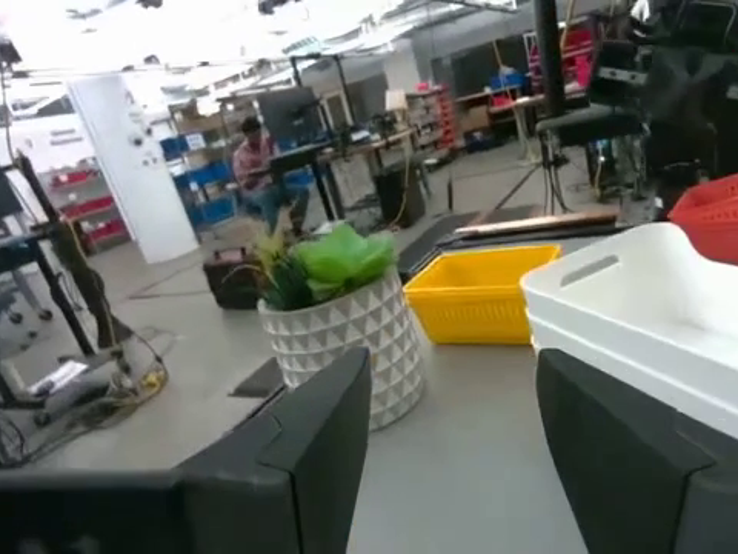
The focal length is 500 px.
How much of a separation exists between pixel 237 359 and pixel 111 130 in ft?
10.983

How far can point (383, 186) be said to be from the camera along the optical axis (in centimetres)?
480.7

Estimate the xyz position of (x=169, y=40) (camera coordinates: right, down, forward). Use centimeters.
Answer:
(-188.6, -224.8, 490.4)

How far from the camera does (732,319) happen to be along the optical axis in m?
0.322

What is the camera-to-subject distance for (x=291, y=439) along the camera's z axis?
66mm

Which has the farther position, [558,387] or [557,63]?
[557,63]

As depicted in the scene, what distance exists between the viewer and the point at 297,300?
42.6cm

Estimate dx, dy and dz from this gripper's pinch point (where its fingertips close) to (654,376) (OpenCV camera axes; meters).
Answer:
(0.117, 0.027, 0.117)

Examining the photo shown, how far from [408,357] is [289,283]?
0.404 ft

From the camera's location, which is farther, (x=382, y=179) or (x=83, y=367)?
(x=382, y=179)

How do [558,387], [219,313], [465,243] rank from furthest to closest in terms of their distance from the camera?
[219,313] → [465,243] → [558,387]

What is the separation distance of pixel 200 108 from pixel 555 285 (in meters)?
5.474

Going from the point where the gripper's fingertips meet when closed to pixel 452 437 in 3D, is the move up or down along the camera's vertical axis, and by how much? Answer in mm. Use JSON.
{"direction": "down", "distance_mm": 109}

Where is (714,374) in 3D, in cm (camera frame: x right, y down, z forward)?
(14.4, 4.1, 19.5)

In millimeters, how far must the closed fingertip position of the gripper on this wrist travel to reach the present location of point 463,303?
411

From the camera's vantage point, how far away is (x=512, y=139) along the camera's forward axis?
17.760ft

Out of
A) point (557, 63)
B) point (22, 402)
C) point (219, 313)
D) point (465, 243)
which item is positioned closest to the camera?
point (465, 243)

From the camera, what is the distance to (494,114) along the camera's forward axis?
532.4cm

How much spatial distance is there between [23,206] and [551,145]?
3.031m

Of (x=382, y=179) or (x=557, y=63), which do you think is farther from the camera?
(x=382, y=179)

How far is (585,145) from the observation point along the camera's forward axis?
1128 mm

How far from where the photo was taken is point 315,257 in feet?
1.372

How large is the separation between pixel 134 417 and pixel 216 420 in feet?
1.937

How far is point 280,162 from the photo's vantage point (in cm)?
440.3

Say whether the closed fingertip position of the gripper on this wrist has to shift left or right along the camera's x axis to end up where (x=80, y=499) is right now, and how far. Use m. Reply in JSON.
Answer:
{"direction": "left", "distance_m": 0.040}

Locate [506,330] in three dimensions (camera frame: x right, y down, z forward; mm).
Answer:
(140, 54, 497)

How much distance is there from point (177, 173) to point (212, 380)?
10.712 ft
